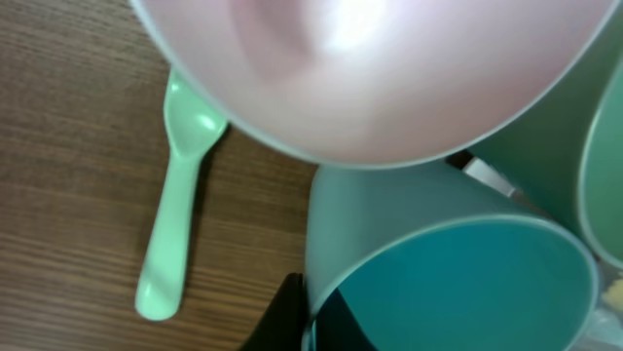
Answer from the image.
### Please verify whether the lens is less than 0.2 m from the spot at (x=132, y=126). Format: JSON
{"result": true}

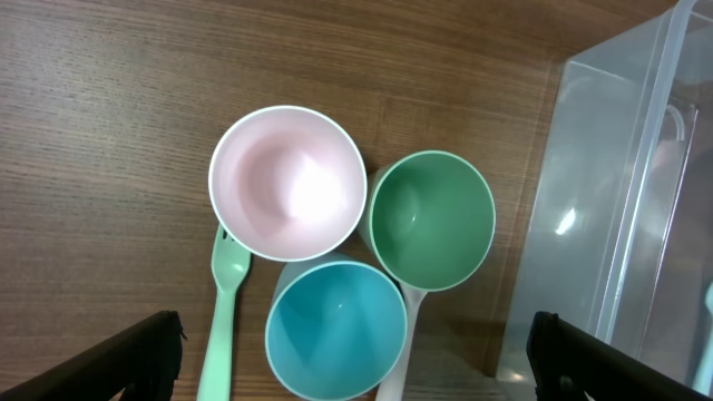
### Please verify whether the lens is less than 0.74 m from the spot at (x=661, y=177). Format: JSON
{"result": true}

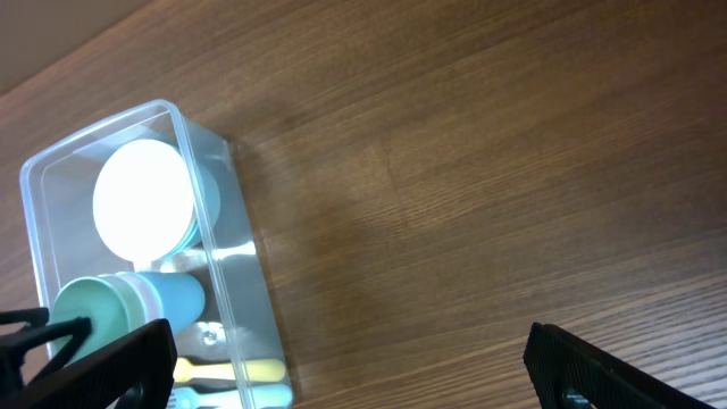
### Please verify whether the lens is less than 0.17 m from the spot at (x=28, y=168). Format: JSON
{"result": false}

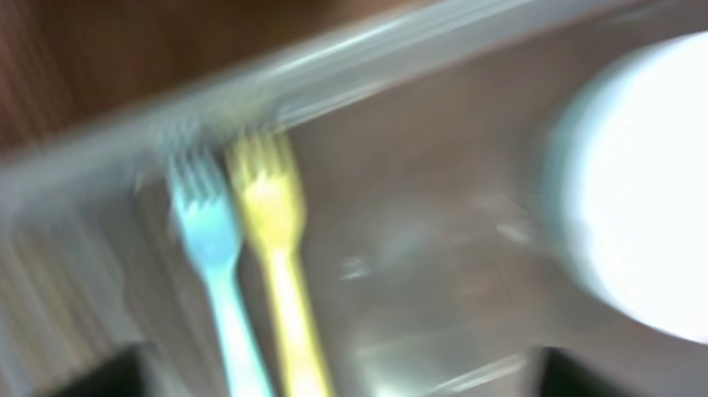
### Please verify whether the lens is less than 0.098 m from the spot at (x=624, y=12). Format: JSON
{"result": false}

